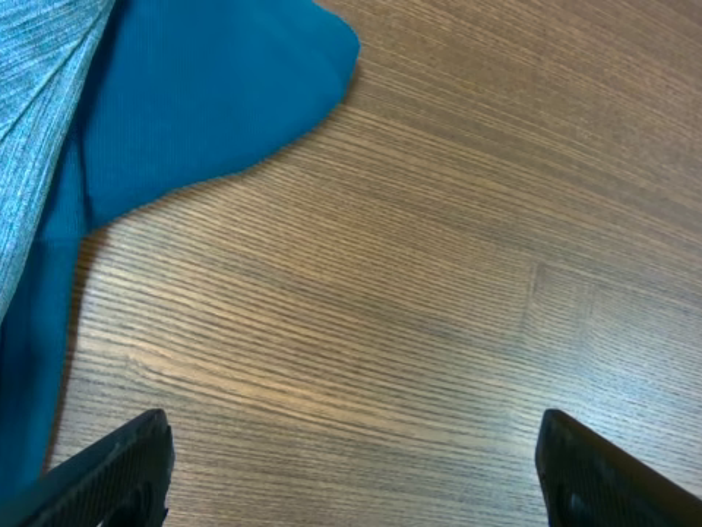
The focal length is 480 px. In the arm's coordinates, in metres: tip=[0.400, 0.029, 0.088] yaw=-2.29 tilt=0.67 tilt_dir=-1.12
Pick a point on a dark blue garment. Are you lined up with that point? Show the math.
Dark blue garment: at (220, 73)
Going straight down, the gripper lands at: (282, 385)
Error right in the picture ≈ -0.030 m
Error up in the picture ≈ 0.122 m
Picture right, in the arm's axes = (cos(yaw), sin(yaw)) = (cos(-2.29), sin(-2.29)) = (-0.659, -0.752)
Picture up, in the arm's axes = (-sin(yaw), cos(yaw)) = (0.752, -0.659)
Move = error right × picture right + error up × picture up = -0.030 × (-0.659, -0.752) + 0.122 × (0.752, -0.659) = (0.112, -0.058) m
New position = tip + move = (0.400, 0.029) + (0.112, -0.058) = (0.512, -0.029) m
Length of the move = √(0.112² + (-0.058)²) = 0.126 m
Lined up (within 0.02 m)? 0.126 ≥ 0.02, so no
